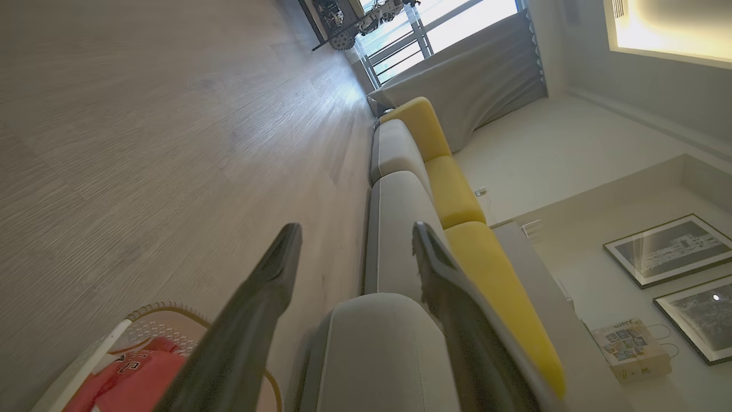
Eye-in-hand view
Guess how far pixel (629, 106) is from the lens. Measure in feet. 8.0 feet
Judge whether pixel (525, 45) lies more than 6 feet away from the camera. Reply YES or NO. YES
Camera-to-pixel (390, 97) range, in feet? 10.3 feet
